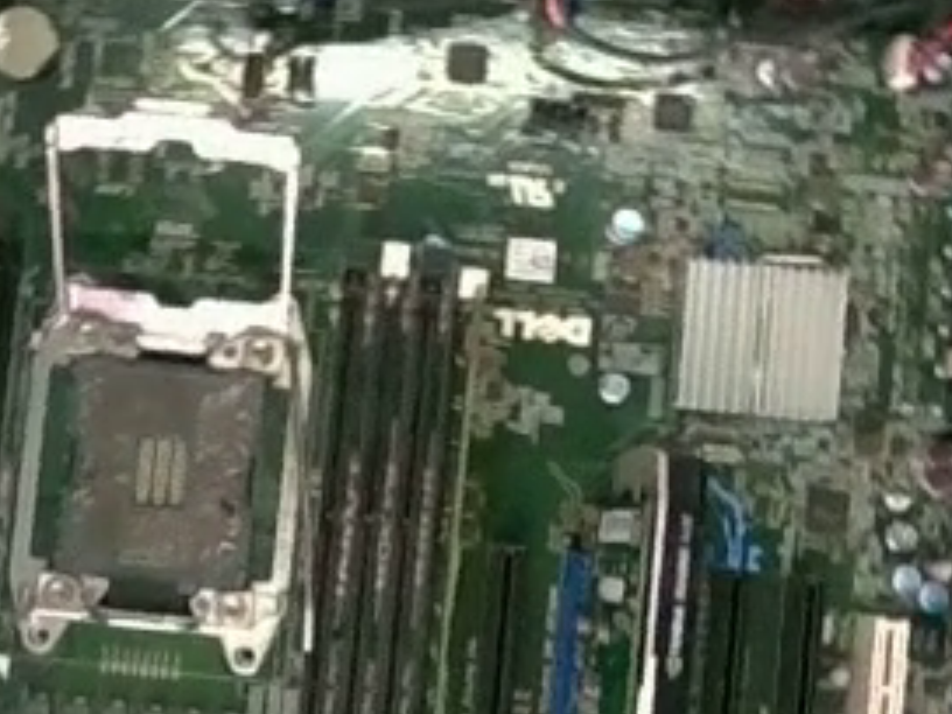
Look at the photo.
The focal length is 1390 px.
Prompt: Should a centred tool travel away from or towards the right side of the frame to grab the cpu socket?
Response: away from

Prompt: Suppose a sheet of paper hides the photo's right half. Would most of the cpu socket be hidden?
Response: no

